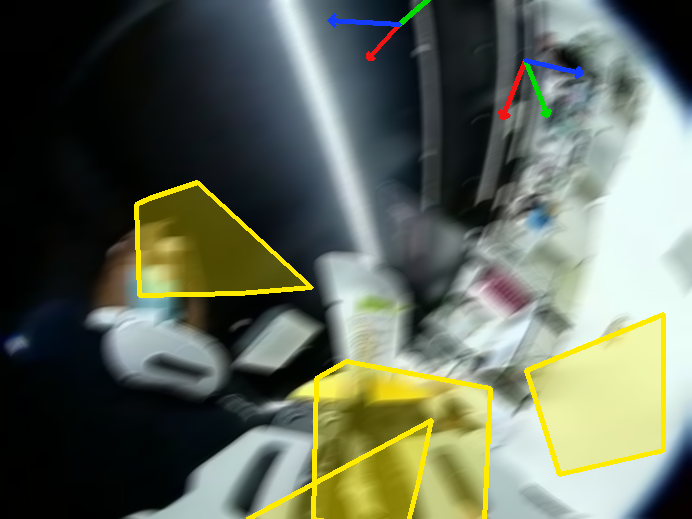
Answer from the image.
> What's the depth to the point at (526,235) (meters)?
2.70 meters
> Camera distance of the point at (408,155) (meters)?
2.89 meters
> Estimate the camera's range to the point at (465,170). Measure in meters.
4.04 meters
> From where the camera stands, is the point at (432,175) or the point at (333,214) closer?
the point at (333,214)
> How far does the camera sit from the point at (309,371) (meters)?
4.27 meters
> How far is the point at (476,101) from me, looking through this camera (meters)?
2.91 meters
